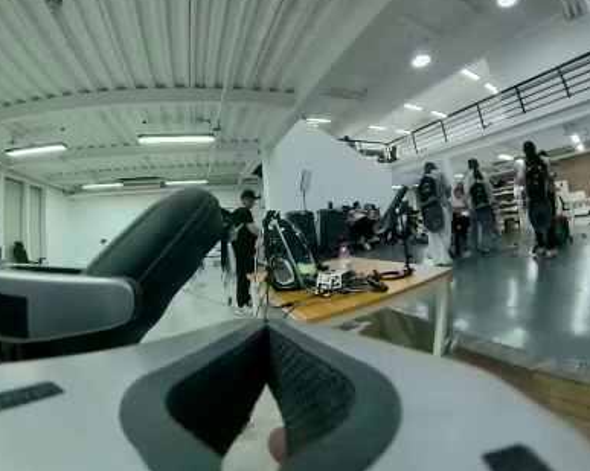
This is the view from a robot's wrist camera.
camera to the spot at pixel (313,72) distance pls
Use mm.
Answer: It's about 2260 mm away.
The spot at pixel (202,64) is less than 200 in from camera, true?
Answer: Yep.
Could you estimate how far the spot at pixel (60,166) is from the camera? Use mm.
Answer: Depth: 3225 mm.
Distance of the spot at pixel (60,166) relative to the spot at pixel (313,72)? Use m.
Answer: About 5.278 m, straight-line.
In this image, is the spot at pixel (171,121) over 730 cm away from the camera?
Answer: Nope.
